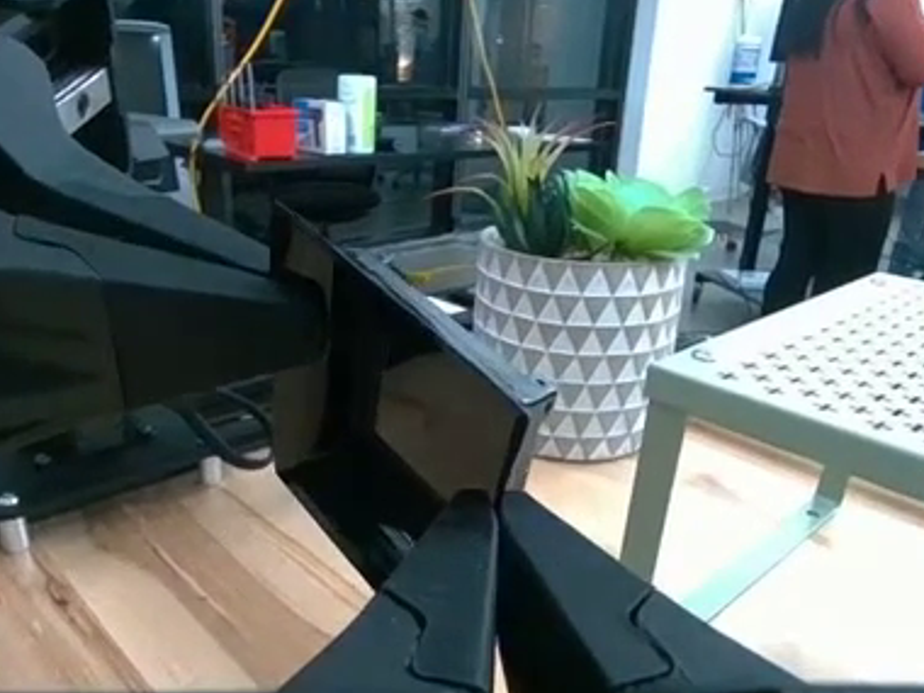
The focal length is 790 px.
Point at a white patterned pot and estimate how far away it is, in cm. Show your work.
Location: (575, 314)
Endpoints: (553, 455), (582, 261)
Apparent size = √((582 − 553)² + (455 − 261)²) = 196 px
Real size ≈ 12.1 cm
Depth = focal length × real size / apparent size = 790 × 12.1 / 196 = 48.8 cm
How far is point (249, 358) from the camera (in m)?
0.136
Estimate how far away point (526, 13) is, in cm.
416.2
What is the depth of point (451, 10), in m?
3.715
